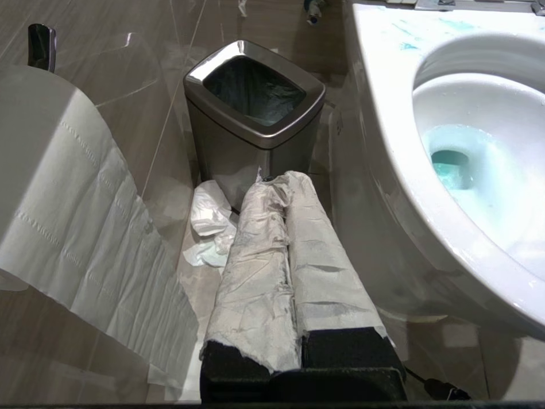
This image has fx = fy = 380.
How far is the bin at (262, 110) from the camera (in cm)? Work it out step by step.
Real size ≈ 26.9 cm
Edges: (196, 148), (317, 79)
Size in the image = √((317 − 196)² + (148 − 79)²) = 139 px
Depth = focal length × real size ÷ size in the image = 380 × 26.9 ÷ 139 = 73.5 cm
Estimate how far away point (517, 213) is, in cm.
55.7
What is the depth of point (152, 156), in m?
0.596
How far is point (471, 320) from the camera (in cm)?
44.5
